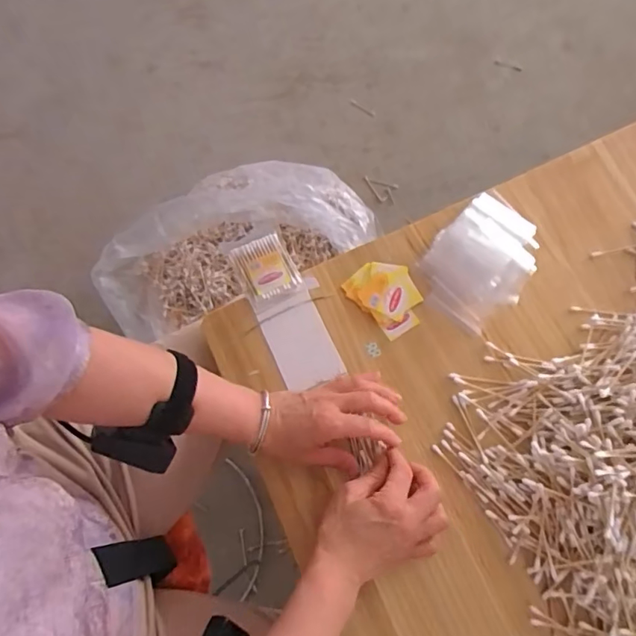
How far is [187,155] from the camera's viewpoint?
1275 mm

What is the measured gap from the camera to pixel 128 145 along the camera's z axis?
4.368ft

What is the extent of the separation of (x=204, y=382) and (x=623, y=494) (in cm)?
35.9

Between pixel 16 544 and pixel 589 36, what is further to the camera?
pixel 589 36

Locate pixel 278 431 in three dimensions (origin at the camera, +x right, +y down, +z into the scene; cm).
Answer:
(-3.4, 10.1, 45.2)

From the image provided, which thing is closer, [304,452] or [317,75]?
[304,452]

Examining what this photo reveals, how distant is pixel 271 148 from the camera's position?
1.191 meters

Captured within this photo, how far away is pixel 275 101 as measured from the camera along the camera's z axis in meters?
1.283

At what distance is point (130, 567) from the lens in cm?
41.1

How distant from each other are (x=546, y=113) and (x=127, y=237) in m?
0.949

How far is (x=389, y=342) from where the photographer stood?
522 mm

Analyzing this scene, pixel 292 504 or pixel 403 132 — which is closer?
pixel 292 504

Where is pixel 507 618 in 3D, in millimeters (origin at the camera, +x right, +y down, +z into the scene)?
(165, 262, 443)

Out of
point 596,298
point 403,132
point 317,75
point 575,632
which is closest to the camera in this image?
point 575,632

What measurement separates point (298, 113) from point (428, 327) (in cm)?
88.9

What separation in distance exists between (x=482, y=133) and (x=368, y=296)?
826 millimetres

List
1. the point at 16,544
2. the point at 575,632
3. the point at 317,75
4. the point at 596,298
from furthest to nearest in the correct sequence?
the point at 317,75 > the point at 596,298 > the point at 575,632 > the point at 16,544

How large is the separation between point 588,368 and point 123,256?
81.1 cm

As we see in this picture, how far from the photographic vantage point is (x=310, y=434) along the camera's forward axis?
1.456 feet

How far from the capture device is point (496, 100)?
3.851 feet

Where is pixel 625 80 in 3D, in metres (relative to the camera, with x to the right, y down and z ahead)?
(0.789, -0.607, 1.281)

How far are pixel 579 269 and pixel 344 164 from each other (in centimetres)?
73.8

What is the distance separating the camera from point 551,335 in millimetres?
517
